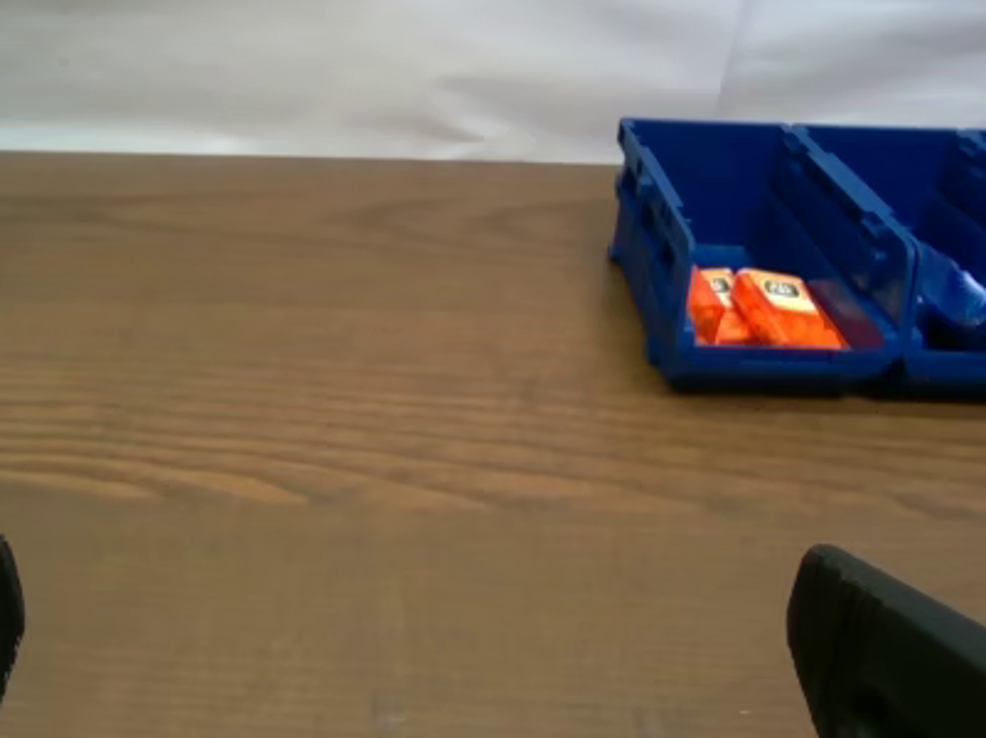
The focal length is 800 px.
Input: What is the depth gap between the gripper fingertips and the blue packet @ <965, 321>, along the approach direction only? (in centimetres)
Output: Looking down the gripper's axis, the fingertips are behind the blue packet @ <965, 321> by 28.1 centimetres.
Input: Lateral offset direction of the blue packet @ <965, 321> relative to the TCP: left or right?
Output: With respect to the fingers, the blue packet @ <965, 321> is located on the right.
